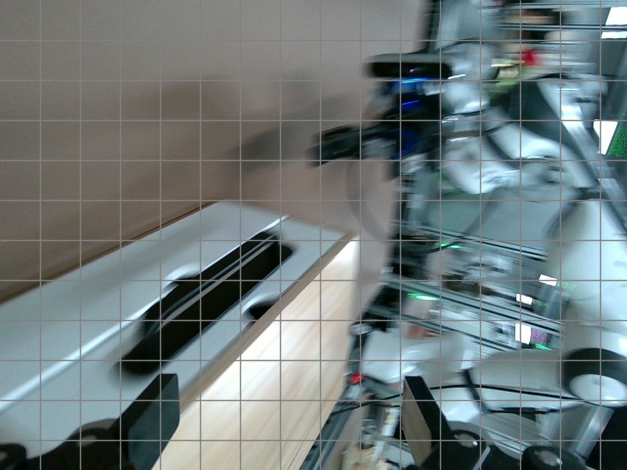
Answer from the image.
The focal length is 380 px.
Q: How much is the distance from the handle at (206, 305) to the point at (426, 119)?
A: About 39.0 centimetres
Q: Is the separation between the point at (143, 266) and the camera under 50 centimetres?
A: Yes
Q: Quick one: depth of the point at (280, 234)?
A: About 43.2 centimetres
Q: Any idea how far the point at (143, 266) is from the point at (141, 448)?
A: About 26.5 centimetres
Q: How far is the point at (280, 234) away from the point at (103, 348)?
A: About 21.4 centimetres
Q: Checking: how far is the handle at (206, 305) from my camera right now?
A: About 30.5 centimetres
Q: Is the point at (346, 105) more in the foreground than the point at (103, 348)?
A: No
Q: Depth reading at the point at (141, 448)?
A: About 11.9 centimetres
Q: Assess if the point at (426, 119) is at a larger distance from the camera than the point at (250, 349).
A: Yes
